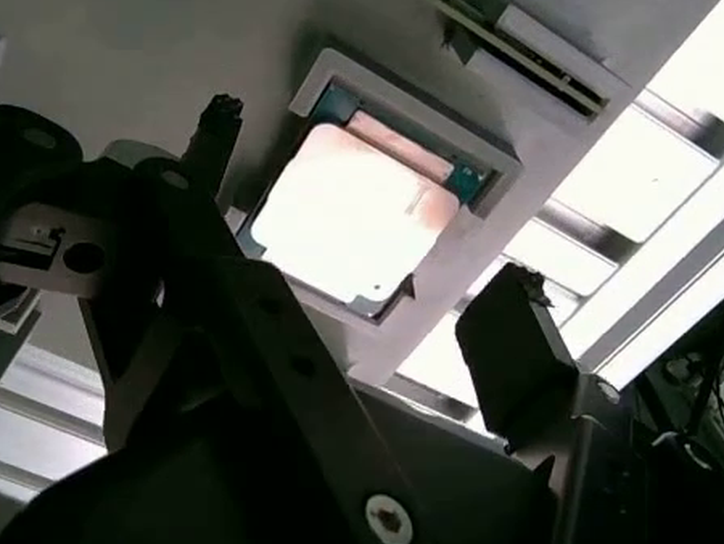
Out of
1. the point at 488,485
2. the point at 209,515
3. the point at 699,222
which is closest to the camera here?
the point at 209,515

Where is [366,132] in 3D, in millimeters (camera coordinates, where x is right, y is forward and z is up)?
(1, 151, 33)

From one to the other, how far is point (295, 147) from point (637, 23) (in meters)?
0.086

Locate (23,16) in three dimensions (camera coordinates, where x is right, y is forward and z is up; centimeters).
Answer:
(-8.1, 14.6, 6.1)

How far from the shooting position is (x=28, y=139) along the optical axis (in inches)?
3.72

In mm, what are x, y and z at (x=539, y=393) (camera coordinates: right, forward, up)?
(34, 127, -24)

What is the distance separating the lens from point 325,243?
0.167 metres

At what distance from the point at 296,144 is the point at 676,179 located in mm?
109

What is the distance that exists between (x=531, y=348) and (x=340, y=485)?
77 mm

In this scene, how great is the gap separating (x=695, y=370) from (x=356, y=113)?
51.61 inches

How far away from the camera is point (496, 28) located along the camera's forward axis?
0.131 metres

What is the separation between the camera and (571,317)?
0.211 meters

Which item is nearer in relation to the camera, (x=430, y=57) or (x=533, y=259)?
(x=430, y=57)

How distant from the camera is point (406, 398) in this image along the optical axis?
230 mm

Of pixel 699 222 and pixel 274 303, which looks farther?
pixel 699 222

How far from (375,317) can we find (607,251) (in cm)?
7.4

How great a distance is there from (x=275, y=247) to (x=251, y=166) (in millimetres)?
23

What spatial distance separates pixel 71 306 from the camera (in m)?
0.194

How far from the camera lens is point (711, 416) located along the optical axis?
1.026 meters

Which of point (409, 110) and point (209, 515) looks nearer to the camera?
point (209, 515)

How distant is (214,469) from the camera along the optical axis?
0.068m

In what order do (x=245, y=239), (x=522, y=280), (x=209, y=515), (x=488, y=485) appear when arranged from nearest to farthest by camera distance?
(x=209, y=515) → (x=488, y=485) → (x=522, y=280) → (x=245, y=239)

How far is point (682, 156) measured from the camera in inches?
7.09
